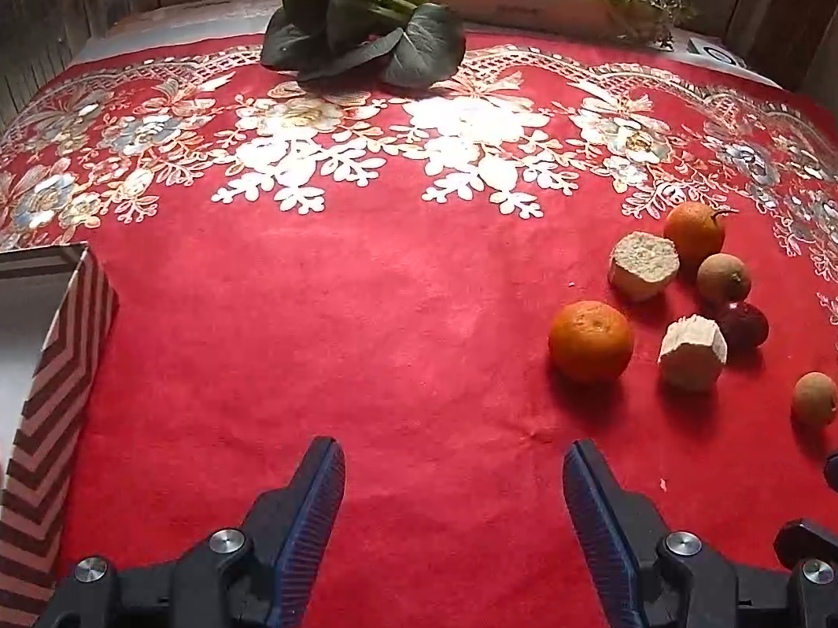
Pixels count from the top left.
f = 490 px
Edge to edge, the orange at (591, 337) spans 3.1 cm.
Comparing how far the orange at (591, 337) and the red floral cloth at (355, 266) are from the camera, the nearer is the orange.
